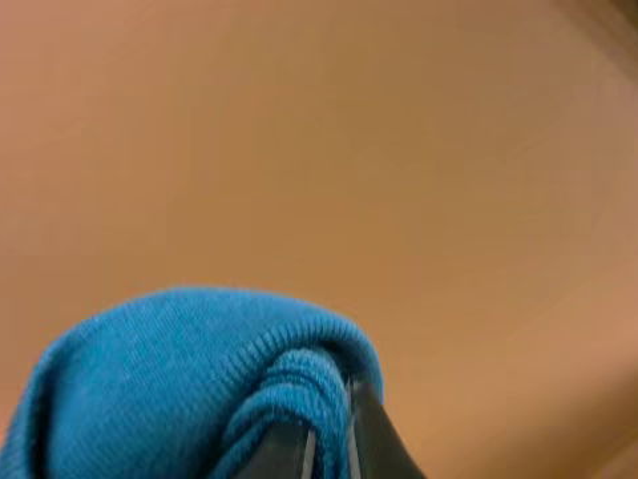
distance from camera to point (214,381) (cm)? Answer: 8.8 cm
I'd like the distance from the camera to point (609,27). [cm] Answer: 44.4 cm
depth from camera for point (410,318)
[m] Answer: 0.601 m
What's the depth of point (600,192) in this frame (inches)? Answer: 21.7 in
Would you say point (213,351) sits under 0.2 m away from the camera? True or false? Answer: true
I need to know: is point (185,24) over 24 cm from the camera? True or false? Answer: true
